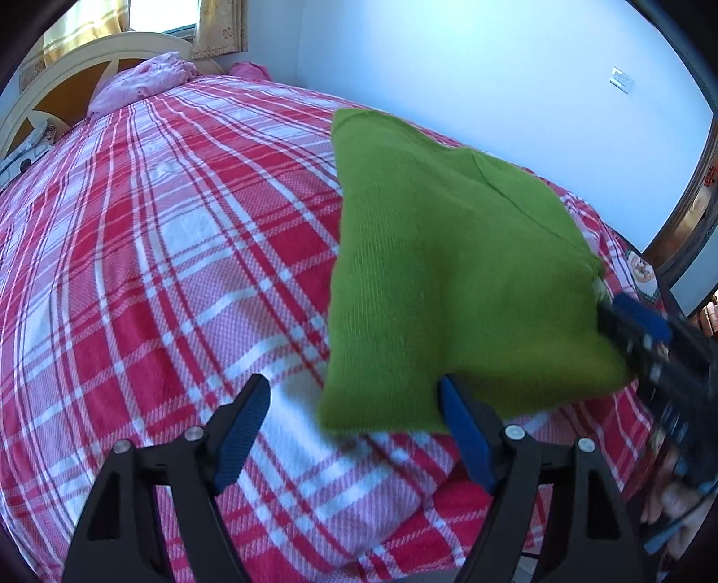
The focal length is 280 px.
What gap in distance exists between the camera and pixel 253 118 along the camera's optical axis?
390mm

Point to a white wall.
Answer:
(470,67)

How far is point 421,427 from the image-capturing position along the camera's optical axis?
0.326 ft

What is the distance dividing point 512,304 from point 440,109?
150.3 centimetres

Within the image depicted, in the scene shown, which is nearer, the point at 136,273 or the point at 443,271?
the point at 443,271

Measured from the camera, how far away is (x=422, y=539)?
0.107m

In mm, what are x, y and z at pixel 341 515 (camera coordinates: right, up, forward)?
(-4, -88, 93)

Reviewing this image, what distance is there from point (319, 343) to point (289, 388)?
0.028 metres

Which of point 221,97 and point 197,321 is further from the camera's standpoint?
point 221,97

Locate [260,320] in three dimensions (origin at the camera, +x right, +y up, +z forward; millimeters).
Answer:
(-48, -6, 142)

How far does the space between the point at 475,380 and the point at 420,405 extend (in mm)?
27

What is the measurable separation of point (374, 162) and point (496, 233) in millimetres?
88

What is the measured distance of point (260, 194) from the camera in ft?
0.688

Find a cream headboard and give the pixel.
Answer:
(59, 76)

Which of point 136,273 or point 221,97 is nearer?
point 136,273

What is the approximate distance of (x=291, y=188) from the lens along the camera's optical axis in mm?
219

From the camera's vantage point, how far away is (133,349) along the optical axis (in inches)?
4.82

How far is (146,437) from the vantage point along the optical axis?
0.329 feet

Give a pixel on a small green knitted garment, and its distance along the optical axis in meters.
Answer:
(453,278), 0.121 meters

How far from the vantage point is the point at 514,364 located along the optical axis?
0.339ft
